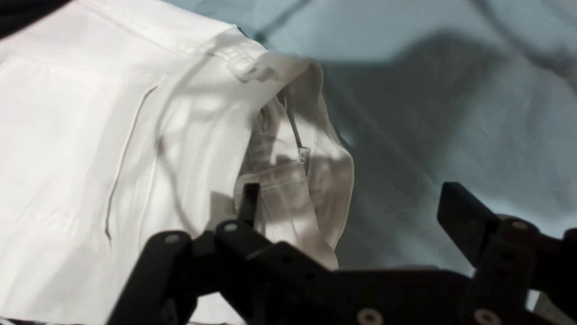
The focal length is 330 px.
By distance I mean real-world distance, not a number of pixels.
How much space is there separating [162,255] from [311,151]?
0.592ft

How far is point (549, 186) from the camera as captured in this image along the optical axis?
11.67 inches

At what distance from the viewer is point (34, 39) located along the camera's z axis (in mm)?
255

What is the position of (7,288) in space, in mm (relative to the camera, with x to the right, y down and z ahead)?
(-206, 91, 242)

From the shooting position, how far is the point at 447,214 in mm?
154

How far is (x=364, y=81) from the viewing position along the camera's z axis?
292mm

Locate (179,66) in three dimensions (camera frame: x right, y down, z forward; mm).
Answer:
(-90, -79, 267)

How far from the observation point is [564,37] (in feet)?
0.982

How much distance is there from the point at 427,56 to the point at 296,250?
0.261m

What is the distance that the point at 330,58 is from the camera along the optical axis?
0.957 ft

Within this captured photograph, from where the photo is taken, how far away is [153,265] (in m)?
0.095

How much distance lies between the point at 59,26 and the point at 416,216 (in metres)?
0.334

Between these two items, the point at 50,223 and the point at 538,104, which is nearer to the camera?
the point at 50,223

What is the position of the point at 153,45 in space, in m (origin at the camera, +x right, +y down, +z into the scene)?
(-0.114, -0.099, 0.277)

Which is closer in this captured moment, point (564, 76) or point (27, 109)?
point (27, 109)

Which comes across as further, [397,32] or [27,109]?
[397,32]

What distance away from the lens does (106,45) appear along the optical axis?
271 millimetres

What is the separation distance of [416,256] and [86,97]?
30.9 cm

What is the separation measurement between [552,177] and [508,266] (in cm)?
27.2

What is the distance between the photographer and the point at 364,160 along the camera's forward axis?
0.293 meters

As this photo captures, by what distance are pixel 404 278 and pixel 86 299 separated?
0.246m
